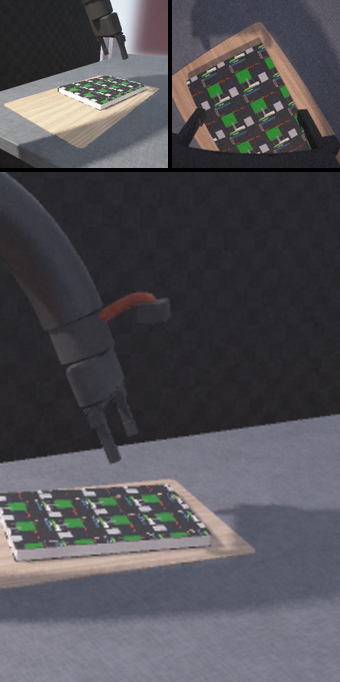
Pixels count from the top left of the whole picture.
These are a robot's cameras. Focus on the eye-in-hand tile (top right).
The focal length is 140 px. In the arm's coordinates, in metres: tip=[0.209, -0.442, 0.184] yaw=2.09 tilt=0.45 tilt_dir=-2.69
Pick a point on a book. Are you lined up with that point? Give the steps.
Book: pixel (248, 105)
Spot straight below the gripper: (252, 107)
Error right in the image ≈ -0.006 m
Error up in the image ≈ 0.002 m
Image right, in the arm's axes = (cos(yaw), sin(yaw)) = (cos(2.09), sin(2.09)) = (-0.496, 0.868)
Image up, in the arm's axes = (-sin(yaw), cos(yaw)) = (-0.868, -0.496)
Move = error right · image right + error up · image up = -0.006 · (-0.496, 0.868) + 0.002 · (-0.868, -0.496) = (0.001, -0.006) m
Goal = tip + move = (0.209, -0.442) + (0.001, -0.006) = (0.210, -0.448) m
Distance to move = √(0.001² + (-0.006)²) = 0.006 m
Lined up (within 0.02 m)? 0.006 < 0.02, so yes
